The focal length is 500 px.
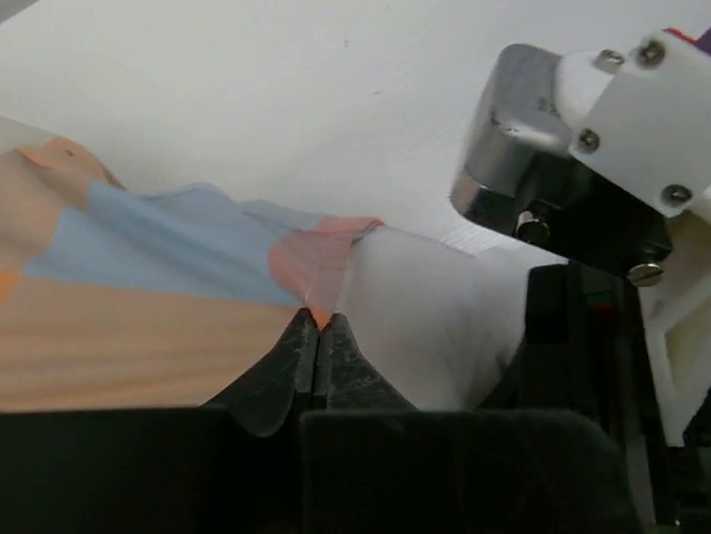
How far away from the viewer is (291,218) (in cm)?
37.5

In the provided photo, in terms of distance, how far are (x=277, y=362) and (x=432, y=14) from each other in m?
0.38

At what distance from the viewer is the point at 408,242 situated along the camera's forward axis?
354 mm

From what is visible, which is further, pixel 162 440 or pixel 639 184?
pixel 639 184

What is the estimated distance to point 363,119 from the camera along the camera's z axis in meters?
0.39

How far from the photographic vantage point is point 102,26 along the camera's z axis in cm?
42.4

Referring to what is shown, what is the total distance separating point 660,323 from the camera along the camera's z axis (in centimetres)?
10.7

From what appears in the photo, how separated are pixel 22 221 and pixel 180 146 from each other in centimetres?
12.9

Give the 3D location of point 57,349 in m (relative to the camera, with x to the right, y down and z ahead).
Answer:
(-0.176, 0.048, 0.296)

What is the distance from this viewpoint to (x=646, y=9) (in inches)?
15.51

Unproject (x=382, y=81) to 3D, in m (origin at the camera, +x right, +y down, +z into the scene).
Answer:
(0.021, -0.144, 0.397)

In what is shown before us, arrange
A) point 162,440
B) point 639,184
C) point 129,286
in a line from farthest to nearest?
point 129,286, point 639,184, point 162,440

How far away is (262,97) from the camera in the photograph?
0.40 m

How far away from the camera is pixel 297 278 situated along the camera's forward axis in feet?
1.10

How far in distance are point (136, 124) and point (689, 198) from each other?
1.337ft

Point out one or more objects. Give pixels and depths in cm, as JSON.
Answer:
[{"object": "pillow", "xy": [426, 296], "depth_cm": 32.9}]

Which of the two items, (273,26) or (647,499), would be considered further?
(273,26)

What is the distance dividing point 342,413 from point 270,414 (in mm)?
41
